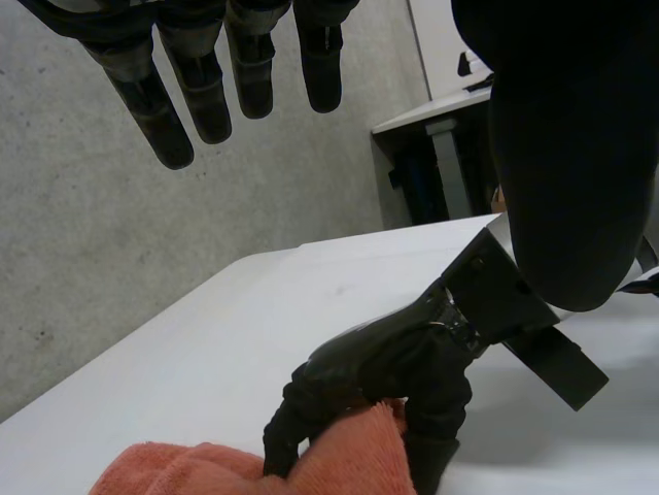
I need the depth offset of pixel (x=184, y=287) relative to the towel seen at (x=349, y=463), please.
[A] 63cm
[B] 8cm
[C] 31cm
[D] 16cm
A
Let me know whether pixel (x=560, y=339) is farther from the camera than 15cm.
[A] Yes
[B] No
A
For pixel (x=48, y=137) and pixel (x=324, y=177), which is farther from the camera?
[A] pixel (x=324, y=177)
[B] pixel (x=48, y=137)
A
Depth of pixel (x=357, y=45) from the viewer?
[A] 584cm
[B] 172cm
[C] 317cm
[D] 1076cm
B
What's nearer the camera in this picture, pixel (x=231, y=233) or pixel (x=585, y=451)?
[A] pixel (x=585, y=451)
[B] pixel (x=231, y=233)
A
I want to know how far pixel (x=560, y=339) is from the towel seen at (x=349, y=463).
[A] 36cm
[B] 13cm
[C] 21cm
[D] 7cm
B
